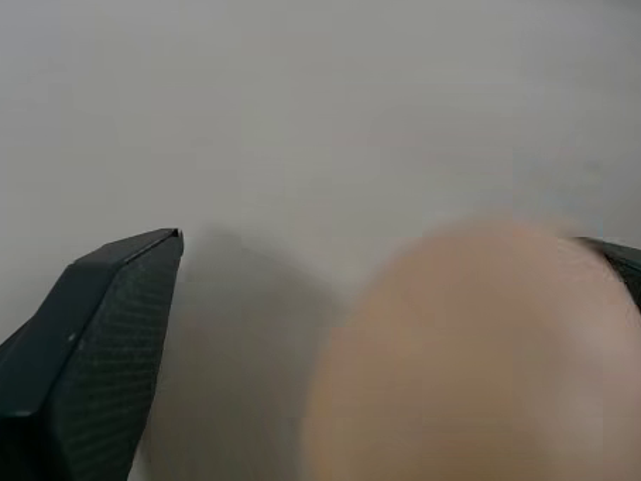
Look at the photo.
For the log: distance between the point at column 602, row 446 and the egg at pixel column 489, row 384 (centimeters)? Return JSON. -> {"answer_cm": 1.5}
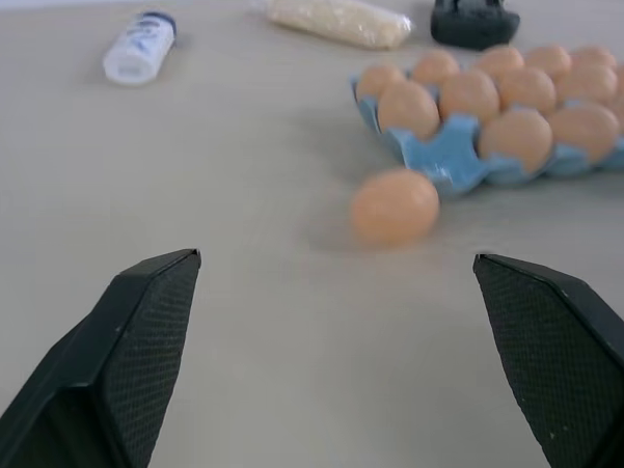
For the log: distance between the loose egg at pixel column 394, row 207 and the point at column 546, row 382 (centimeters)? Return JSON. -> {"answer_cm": 12.8}
